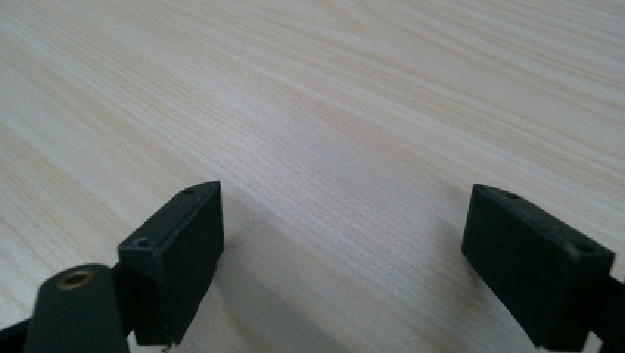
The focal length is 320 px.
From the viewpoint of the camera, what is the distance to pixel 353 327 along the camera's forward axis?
9.4cm

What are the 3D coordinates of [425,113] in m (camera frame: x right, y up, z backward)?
(0.047, 0.026, -0.131)

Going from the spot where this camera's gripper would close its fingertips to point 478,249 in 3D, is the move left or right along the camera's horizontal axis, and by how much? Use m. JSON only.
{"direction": "right", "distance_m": 0.035}

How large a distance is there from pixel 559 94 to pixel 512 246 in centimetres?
10.0

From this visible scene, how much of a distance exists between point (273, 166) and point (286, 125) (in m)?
0.019

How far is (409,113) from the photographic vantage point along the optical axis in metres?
0.131

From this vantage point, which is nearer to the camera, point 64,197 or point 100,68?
point 64,197

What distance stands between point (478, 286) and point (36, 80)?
196 millimetres

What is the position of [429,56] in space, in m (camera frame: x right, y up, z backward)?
(0.055, 0.056, -0.147)

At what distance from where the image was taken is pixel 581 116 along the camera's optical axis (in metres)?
0.130

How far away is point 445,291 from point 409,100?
0.077m

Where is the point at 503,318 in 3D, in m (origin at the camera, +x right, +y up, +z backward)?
(0.058, -0.042, -0.095)

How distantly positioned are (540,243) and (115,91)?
15.9cm

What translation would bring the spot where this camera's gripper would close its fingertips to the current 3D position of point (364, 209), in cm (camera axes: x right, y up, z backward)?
(1.0, -0.3, 0.1)

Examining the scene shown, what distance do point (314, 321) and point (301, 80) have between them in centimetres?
9.7

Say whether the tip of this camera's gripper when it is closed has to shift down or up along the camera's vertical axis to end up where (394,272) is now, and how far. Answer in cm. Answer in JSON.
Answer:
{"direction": "down", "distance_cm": 2.2}

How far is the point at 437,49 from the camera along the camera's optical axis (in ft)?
0.488

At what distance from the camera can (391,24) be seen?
0.517 ft

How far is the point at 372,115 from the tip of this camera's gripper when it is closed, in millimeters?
42

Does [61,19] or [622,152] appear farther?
[61,19]

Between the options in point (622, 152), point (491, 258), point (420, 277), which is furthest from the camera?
point (622, 152)

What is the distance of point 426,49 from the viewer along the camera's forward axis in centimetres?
14.9

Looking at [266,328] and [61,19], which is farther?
[61,19]

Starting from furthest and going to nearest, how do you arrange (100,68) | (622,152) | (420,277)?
(100,68), (622,152), (420,277)

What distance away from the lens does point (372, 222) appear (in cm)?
10.9

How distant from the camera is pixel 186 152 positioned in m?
0.123

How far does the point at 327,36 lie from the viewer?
0.154 m
